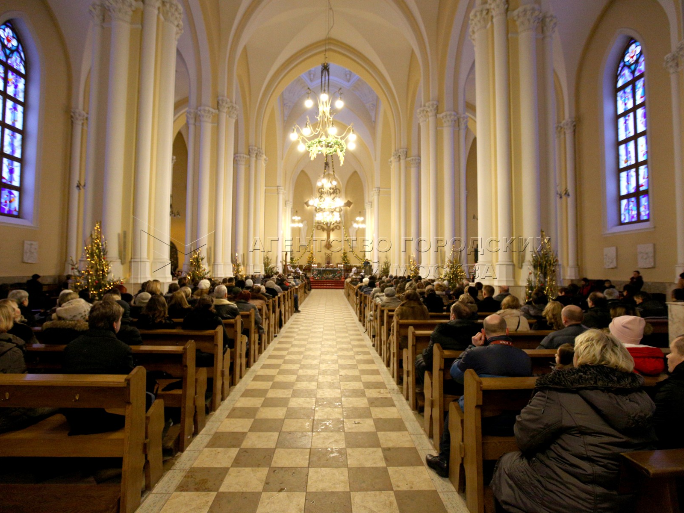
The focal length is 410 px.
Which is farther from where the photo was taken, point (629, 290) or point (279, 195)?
point (279, 195)

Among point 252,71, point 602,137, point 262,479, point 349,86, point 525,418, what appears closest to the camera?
point 525,418

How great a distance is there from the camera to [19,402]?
2.20m

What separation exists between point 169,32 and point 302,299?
10595 millimetres

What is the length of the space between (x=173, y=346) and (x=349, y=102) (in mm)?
24242

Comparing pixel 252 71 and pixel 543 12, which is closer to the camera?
pixel 543 12

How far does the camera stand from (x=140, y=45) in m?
8.12

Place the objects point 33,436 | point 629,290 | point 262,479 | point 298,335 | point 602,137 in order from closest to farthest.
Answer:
point 33,436 < point 262,479 < point 629,290 < point 298,335 < point 602,137

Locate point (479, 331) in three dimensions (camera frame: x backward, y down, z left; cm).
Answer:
(-377, 68, -125)

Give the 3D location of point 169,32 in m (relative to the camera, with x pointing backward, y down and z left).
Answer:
(-8.66, -4.70, 3.63)

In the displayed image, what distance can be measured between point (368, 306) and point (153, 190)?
524 cm

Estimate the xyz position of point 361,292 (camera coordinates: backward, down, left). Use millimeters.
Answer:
(-11141, 975, -510)

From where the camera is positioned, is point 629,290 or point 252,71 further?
point 252,71

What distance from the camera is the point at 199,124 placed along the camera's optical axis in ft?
42.4

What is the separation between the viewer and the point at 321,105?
13609 mm

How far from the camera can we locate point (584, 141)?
13.5m

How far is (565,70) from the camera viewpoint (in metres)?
13.5

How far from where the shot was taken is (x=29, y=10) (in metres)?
11.2

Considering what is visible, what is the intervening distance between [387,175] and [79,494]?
2510 centimetres

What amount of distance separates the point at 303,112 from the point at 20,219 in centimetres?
1741

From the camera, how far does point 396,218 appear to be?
1970 cm

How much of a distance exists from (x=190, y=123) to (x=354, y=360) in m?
9.85

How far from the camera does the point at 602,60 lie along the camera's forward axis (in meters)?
12.4
